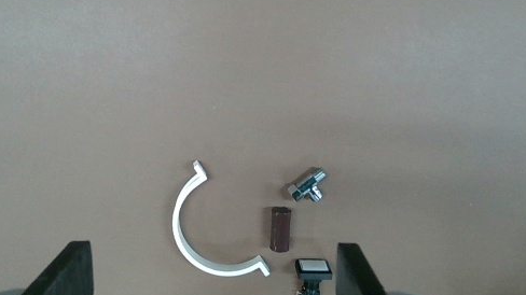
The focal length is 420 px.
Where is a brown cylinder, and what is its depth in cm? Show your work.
Location: (281, 214)
Opposite edges: (279, 252), (281, 207)
Size in pixels = √((281 − 279)² + (252 − 207)²) = 45 px
Physical size ≈ 6.6 cm
Depth = focal length × physical size ÷ size in pixels = 420 × 6.6 ÷ 45 = 61.6 cm
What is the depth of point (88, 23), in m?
0.591
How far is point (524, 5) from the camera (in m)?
0.622
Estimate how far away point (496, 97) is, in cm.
63.3
